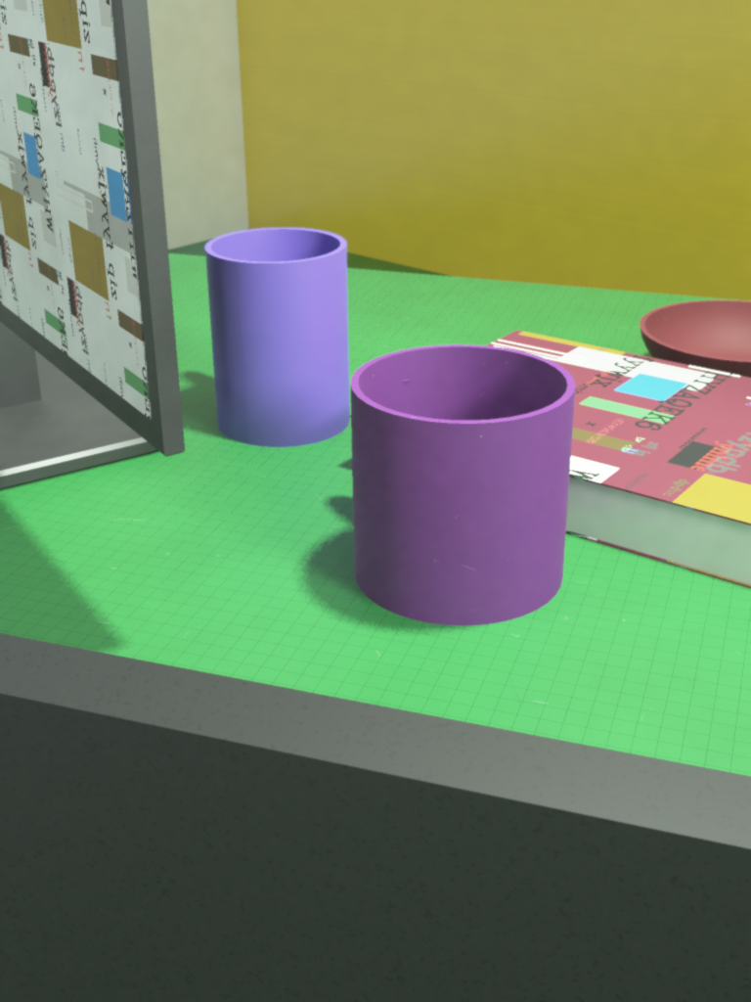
The mug at x=461, y=482 or the spot at x=231, y=909, farther from camera? Answer: mug at x=461, y=482
What's the range from the camera to the spot at x=43, y=402 (centimetres)? Number only. Answer: 67.4
camera to the spot at x=110, y=386 longer than camera to the spot at x=204, y=348? Answer: No.
